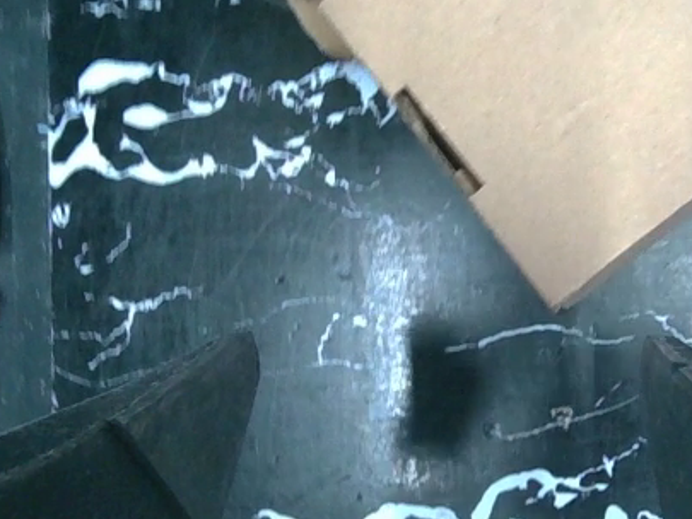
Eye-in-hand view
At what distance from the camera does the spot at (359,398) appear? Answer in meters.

About 0.224 meters.

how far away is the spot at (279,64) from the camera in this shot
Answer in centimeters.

About 23.8 centimeters.

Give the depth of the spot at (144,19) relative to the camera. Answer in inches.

About 10.0 inches.

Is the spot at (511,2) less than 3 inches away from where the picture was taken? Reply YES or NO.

NO.

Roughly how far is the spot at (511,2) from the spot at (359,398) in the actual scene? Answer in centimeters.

About 12.1 centimeters.

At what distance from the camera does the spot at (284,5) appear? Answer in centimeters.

About 21.8 centimeters.

